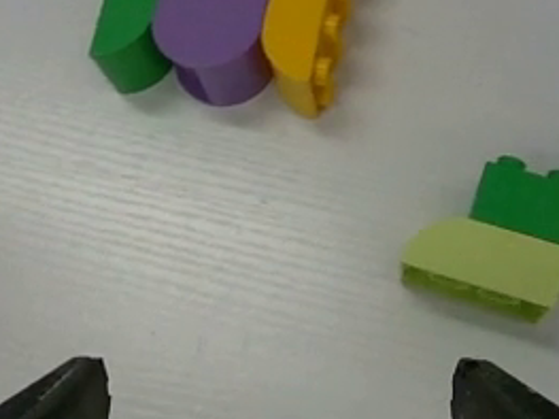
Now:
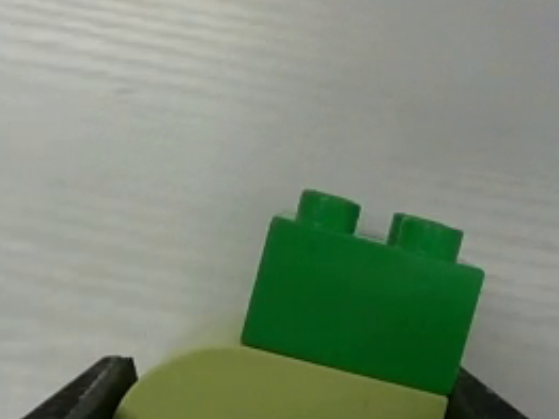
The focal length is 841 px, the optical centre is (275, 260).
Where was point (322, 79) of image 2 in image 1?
[383, 200]
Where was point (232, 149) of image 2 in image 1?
[325, 239]
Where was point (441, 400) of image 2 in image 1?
on the gripper
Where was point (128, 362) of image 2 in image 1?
on the gripper
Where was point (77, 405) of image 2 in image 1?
on the gripper
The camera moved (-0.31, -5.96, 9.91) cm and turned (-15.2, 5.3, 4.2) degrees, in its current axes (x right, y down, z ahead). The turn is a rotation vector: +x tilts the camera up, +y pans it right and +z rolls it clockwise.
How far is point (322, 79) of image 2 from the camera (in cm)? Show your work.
Match in image 1: (383, 200)
Lens distortion: small
Without the rotation = (383, 200) rotated by (15.2, -5.3, -4.2) degrees = (295, -38)
Parallax in y = -38 − 79 = -117 px
Pixels from centre = -38 − 260 = -298 px
Depth = (focal length × move down − pixels from centre × move ahead) ÷ parallax = (841 × (-5.96) − (-298) × 9.91) ÷ (-117) = (-5012.36 − (-2953.18)) ÷ (-117) = -2059.18 ÷ (-117) = 17.6 cm
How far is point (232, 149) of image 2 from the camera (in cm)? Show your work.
Match in image 1: (325, 239)
Lens distortion: small
Without the rotation = (325, 239) rotated by (15.2, -5.3, -4.2) degrees = (237, 8)
Parallax in y = 8 − 149 = -141 px
Pixels from centre = 8 − 260 = -252 px
Depth = (focal length × move down − pixels from centre × move ahead) ÷ parallax = (841 × (-5.96) − (-252) × 9.91) ÷ (-141) = (-5012.36 − (-2497.32)) ÷ (-141) = -2515.04 ÷ (-141) = 17.8 cm
